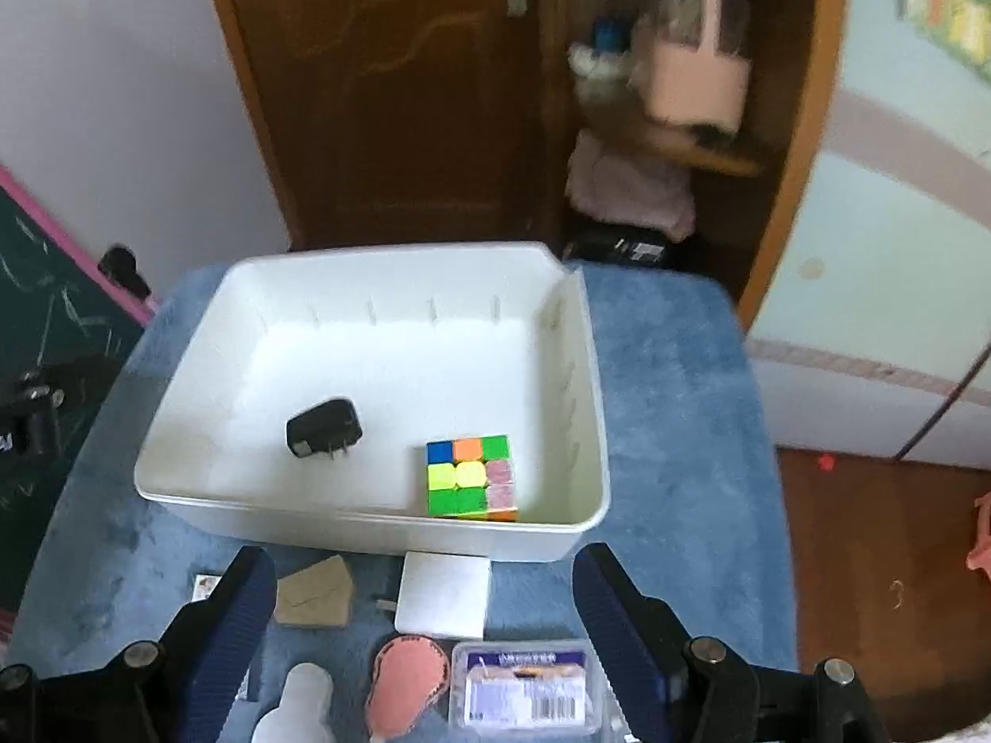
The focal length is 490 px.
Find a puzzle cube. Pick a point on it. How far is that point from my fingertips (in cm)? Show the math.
Where the fingertips would meet: at (431, 557), depth ≈ 12.9 cm
Puzzle cube: at (469, 472), depth ≈ 30.3 cm
Forward = object depth − fingertip depth = 30.3 − 12.9 = 17.4 cm
Right of the fingertips ≈ 2.5 cm
Down from the fingertips ≈ -0.5 cm
Distance = √(forward² + right² + down²) = √(17.4² + 2.5² + (-0.5)²) = 17.6 cm
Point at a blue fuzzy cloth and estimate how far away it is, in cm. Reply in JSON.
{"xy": [695, 526], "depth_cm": 31.2}
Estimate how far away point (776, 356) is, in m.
0.787
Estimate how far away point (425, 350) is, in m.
0.435
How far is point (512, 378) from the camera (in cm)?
40.7
